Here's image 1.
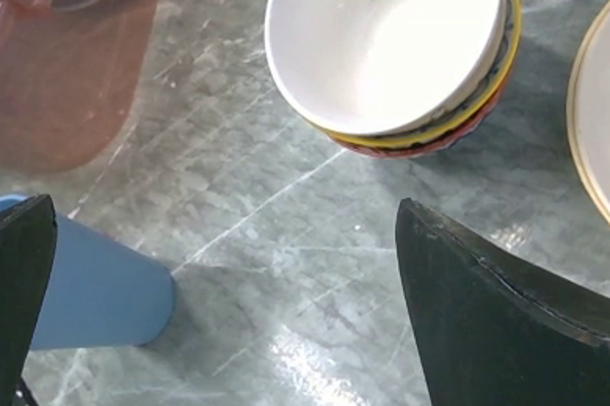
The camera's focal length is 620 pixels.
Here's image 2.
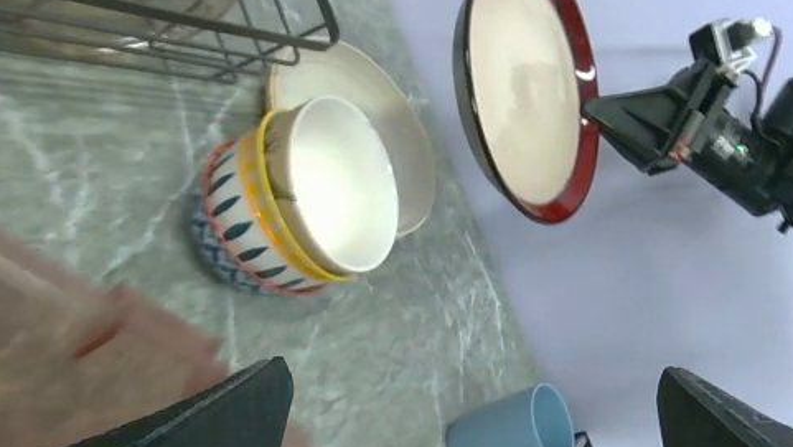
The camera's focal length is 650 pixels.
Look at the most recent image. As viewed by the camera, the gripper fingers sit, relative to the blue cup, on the left.
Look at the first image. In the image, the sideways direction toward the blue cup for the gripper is left.
